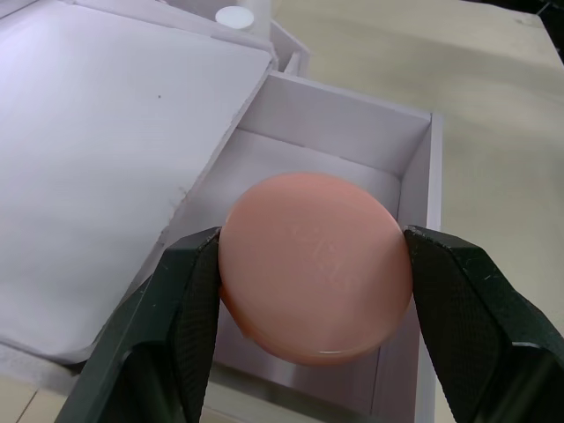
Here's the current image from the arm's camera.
Along the camera's viewing axis, the surface at 259,230 is 9.5cm out.
The range from the camera to the pink makeup sponge near 316,265 is 9.1cm.
The estimated distance from the pink makeup sponge near 316,265 to the surface at 287,342 is 2.1cm.
As the crow flies, the surface at 359,149 to the surface at 9,290 is 16.0cm.
